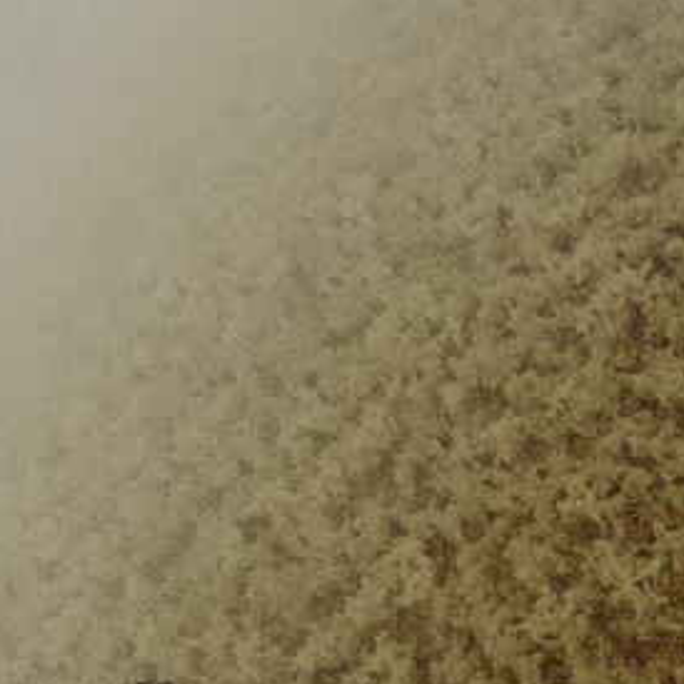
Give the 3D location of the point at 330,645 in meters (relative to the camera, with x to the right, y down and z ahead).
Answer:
(-0.10, 3.26, 8.64)

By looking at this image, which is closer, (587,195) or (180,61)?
(587,195)

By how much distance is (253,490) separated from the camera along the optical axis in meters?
10.3

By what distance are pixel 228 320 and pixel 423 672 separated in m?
6.56

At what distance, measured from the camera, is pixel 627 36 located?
1187 centimetres

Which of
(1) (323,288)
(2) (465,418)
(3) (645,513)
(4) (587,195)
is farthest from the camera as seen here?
(1) (323,288)

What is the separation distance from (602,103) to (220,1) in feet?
43.9

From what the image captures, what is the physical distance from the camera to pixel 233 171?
54.2 ft

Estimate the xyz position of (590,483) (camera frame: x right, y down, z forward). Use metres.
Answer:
(2.58, 1.45, 8.13)

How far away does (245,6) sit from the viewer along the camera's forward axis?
21.7m

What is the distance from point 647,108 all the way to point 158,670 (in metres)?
9.41

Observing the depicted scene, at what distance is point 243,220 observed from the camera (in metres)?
14.6

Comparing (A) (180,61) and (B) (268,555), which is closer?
(B) (268,555)

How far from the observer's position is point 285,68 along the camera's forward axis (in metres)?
17.3

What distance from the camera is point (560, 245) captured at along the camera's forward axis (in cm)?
1026

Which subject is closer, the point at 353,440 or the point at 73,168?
the point at 353,440

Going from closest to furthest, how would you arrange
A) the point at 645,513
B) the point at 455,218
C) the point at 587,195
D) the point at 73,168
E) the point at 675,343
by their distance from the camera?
the point at 645,513
the point at 675,343
the point at 587,195
the point at 455,218
the point at 73,168

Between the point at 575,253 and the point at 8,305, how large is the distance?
14.1 m

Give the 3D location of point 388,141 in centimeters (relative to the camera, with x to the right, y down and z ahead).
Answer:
(82, -342, 1355)

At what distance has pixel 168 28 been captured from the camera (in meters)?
23.8

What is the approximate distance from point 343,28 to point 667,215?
1035cm

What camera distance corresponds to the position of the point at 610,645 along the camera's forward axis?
713 cm

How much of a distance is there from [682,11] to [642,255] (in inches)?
173
